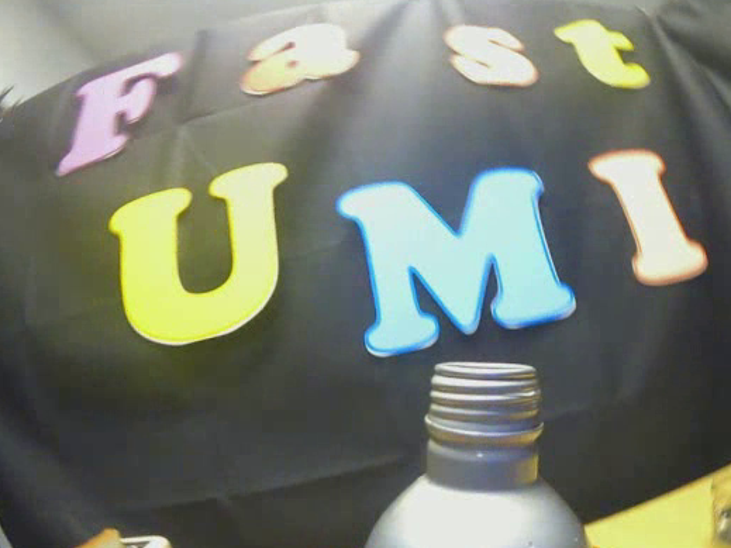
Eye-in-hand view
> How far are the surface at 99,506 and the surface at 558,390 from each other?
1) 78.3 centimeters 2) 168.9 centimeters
1) 78.3 centimeters
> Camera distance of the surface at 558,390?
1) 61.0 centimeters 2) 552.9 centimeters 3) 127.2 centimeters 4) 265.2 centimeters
1) 61.0 centimeters
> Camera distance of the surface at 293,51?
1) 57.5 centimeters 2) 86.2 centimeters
2) 86.2 centimeters
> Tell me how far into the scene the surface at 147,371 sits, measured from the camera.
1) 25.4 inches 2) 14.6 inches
1) 25.4 inches
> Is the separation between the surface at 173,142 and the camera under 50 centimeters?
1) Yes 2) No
2) No
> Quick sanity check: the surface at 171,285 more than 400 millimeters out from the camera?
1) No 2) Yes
2) Yes
